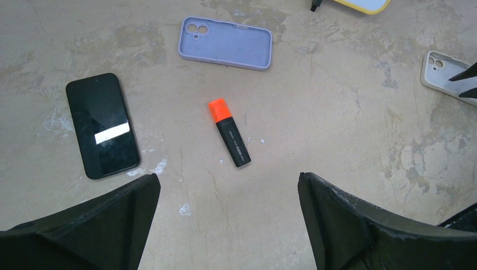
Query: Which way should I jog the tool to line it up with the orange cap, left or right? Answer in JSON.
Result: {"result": "left"}
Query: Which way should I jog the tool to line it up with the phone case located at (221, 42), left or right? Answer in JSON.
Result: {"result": "left"}
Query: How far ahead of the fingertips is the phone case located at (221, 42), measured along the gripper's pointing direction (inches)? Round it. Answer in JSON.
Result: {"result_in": 12}
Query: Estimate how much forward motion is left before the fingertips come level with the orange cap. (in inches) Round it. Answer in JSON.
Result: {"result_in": 8}
